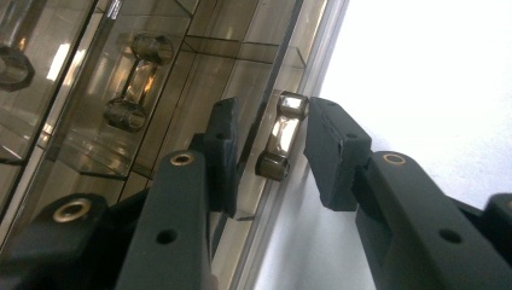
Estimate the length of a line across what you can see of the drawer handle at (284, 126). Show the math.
Real size: about 3.2 cm
Edges: (268, 178), (295, 94)
Size in pixels = sqrt((295 - 268)^2 + (178 - 94)^2) = 88 px
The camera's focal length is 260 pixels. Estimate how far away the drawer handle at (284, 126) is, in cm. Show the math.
Distance = focal length * real size / size in pixels = 260 * 3.2 / 88 = 9.5 cm
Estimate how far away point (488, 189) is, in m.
0.085
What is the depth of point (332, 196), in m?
0.079
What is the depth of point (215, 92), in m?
0.126
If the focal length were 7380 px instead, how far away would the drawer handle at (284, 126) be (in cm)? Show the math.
Distance = focal length * real size / size in pixels = 7380 * 3.2 / 88 = 268.4 cm
